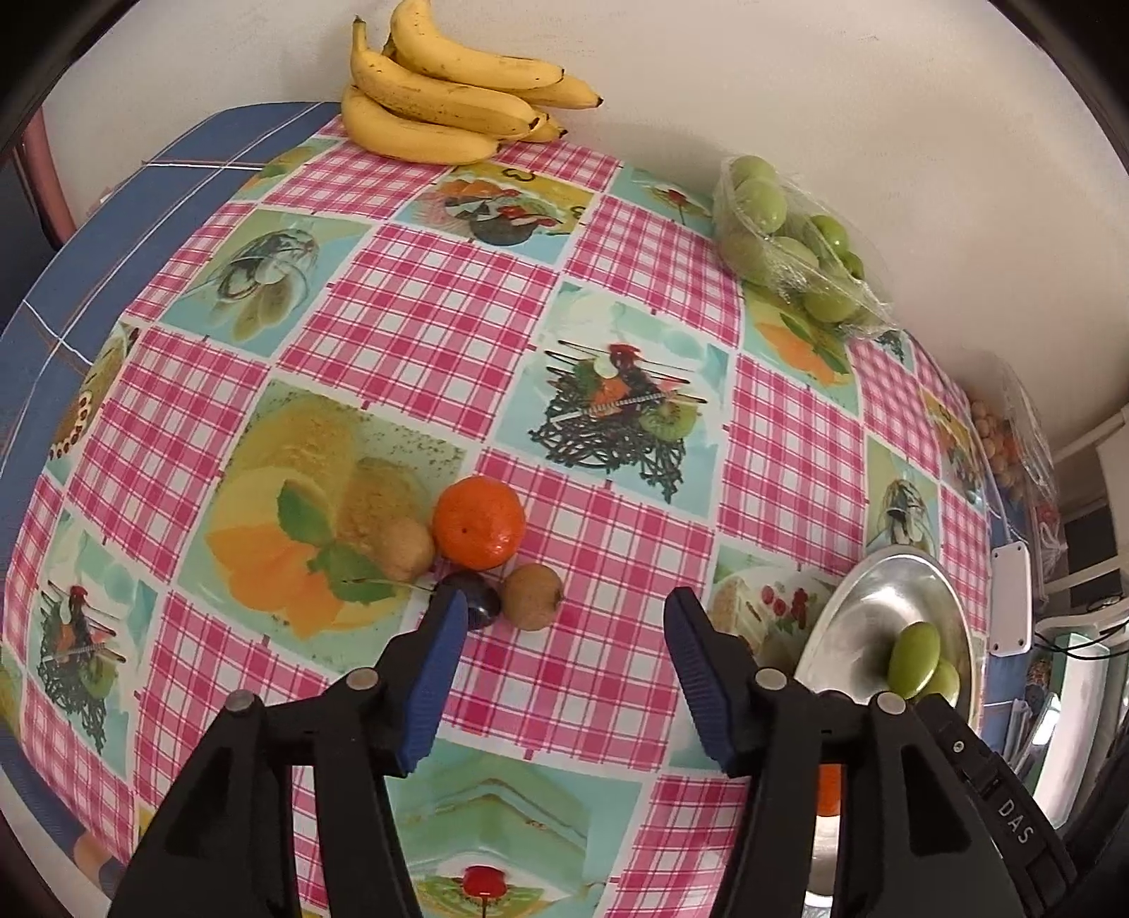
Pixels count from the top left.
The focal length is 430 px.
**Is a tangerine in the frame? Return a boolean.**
true

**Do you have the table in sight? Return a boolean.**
true

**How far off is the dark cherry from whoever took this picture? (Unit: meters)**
about 0.159 meters

